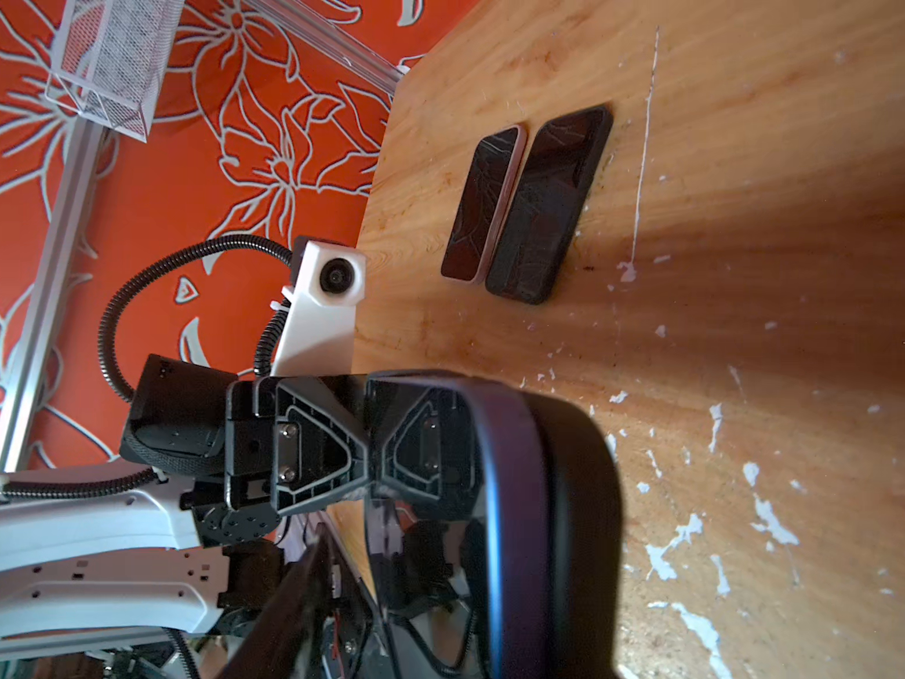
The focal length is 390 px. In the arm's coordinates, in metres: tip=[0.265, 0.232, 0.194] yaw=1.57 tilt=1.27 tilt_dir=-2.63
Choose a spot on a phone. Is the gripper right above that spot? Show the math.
Phone: at (569, 141)
Going straight down, the gripper lands at: (740, 561)
Error right in the image ≈ -0.013 m
Error up in the image ≈ 0.284 m
Image right, in the arm's axes = (cos(yaw), sin(yaw)) = (cos(1.57), sin(1.57)) = (0.001, 1.000)
Image up, in the arm's axes = (-sin(yaw), cos(yaw)) = (-1.000, 0.001)
Move = error right × image right + error up × image up = -0.013 × (0.001, 1.000) + 0.284 × (-1.000, 0.001) = (-0.284, -0.013) m
New position = tip + move = (0.265, 0.232) + (-0.284, -0.013) = (-0.019, 0.219) m
Length of the move = √((-0.284)² + (-0.013)²) = 0.284 m
Lined up (within 0.02 m)? 0.284 ≥ 0.02, so no
